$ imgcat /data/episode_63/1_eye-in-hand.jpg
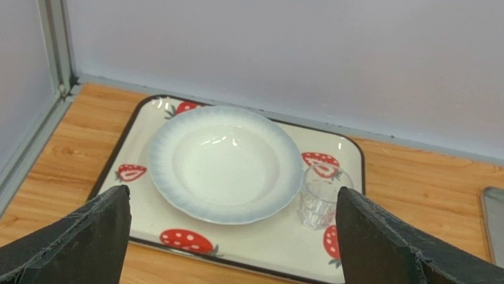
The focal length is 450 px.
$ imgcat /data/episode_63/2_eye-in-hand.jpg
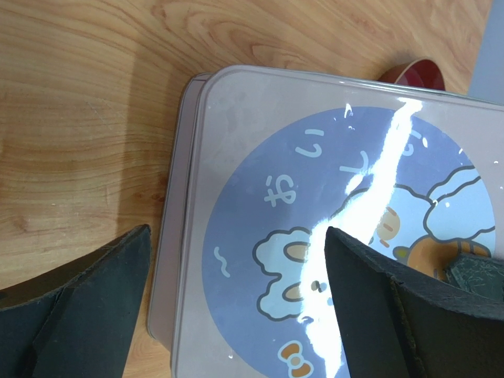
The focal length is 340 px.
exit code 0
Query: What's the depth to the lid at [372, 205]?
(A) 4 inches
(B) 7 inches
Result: (B)
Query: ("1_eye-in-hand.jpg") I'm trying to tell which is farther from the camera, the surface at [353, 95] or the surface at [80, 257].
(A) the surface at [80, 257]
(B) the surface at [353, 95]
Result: (B)
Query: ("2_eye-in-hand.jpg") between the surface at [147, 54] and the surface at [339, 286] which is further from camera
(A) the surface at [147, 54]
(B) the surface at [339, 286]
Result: (A)
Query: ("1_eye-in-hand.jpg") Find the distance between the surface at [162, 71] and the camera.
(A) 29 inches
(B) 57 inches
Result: (A)
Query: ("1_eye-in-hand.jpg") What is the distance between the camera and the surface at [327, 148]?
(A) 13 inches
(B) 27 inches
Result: (B)
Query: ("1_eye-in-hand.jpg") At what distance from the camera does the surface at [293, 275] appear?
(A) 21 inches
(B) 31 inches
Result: (A)
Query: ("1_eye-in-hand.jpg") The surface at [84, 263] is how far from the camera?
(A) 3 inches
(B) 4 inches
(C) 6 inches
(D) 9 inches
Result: (B)
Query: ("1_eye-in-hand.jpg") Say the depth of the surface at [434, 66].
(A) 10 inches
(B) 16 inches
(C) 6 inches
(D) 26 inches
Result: (D)
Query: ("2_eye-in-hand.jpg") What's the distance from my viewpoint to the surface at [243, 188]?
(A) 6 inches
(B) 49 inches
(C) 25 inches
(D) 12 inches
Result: (A)
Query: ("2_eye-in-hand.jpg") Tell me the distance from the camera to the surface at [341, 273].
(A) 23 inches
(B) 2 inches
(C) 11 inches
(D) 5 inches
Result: (D)
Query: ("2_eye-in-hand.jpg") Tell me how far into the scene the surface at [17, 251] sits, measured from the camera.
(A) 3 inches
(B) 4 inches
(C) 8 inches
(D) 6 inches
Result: (D)
